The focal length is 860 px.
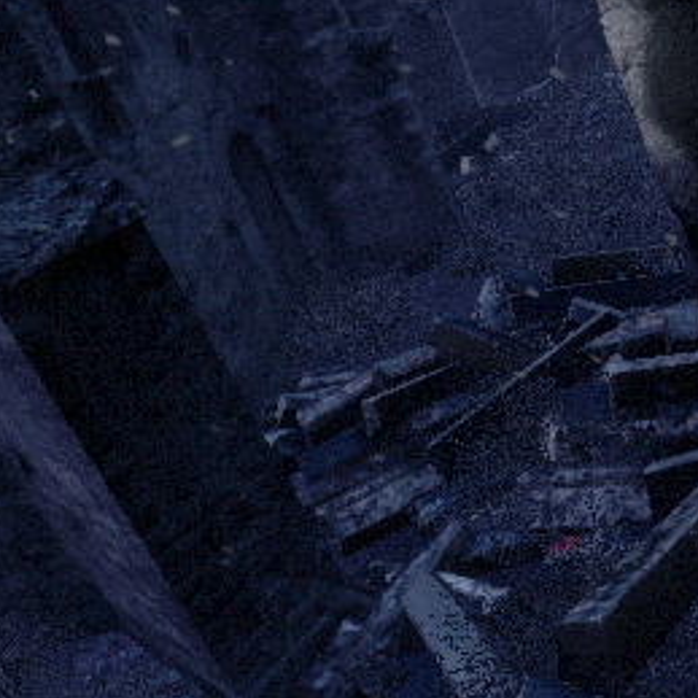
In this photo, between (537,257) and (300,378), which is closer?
(537,257)

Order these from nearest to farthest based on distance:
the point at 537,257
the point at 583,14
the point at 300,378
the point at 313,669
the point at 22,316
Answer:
the point at 22,316
the point at 313,669
the point at 537,257
the point at 300,378
the point at 583,14

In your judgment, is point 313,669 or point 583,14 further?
point 583,14

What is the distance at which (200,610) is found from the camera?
11.4 ft

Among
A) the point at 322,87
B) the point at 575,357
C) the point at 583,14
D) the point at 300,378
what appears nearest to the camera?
the point at 575,357

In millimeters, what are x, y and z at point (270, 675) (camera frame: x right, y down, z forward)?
(-300, 1293, 3644)

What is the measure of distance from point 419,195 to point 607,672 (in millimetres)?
5977

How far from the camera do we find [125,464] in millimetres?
3293

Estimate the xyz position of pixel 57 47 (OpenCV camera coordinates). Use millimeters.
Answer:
(-1850, -1951, 5507)

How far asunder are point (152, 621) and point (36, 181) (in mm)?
2027

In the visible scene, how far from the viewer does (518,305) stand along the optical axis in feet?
16.4

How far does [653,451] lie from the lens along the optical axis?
3.94 meters

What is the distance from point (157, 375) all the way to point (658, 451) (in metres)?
2.10

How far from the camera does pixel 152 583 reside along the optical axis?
3606 millimetres

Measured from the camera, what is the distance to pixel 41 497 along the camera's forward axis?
4372mm

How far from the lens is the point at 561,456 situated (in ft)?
13.4

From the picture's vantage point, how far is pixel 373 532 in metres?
4.60

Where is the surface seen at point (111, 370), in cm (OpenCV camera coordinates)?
(-86, 6, 325)

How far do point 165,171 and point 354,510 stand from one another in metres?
3.02

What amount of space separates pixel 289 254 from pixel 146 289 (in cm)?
471

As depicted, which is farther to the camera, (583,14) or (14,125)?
(583,14)

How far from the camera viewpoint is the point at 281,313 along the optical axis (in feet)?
24.2

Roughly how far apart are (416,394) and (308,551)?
57.3 inches
